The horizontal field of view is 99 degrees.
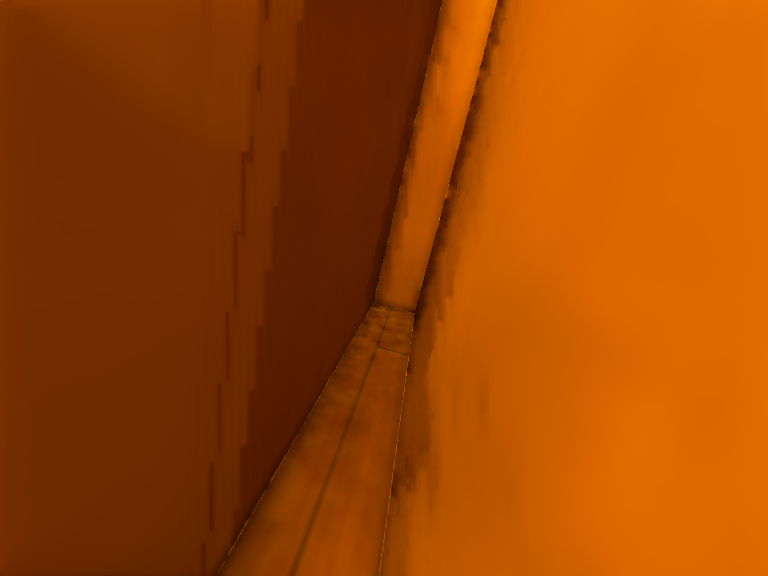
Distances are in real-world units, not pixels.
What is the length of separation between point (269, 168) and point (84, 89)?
144mm

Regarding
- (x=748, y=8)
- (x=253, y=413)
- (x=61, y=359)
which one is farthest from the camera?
(x=253, y=413)

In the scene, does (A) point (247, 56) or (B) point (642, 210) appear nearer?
(B) point (642, 210)

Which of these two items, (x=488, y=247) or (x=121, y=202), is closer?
(x=121, y=202)

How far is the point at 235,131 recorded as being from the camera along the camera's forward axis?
20.5 centimetres

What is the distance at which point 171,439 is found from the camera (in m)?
0.220

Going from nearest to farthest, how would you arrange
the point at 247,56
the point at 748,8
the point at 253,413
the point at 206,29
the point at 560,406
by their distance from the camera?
the point at 748,8 < the point at 560,406 < the point at 206,29 < the point at 247,56 < the point at 253,413

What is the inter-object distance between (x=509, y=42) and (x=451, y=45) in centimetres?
84.1

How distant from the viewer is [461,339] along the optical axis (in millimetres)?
271

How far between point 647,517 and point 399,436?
60.8cm

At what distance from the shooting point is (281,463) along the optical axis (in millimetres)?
523

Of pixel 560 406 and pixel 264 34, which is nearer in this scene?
pixel 560 406

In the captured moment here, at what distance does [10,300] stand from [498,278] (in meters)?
0.217

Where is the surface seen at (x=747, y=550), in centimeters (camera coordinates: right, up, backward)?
(4.9, -3.5, -4.4)

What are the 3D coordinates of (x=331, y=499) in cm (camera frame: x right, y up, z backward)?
(-7.7, -30.9, -48.2)

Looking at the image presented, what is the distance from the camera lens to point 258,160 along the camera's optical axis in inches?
9.41

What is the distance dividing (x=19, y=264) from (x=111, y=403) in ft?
0.277

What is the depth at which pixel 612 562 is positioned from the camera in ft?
0.215

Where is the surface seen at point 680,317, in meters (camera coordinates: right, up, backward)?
(0.058, -0.006, -0.064)

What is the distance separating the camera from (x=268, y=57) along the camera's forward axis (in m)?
0.220

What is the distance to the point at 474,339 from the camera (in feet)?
0.743

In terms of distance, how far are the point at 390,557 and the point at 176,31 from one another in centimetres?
46.4

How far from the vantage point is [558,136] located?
16.1 cm
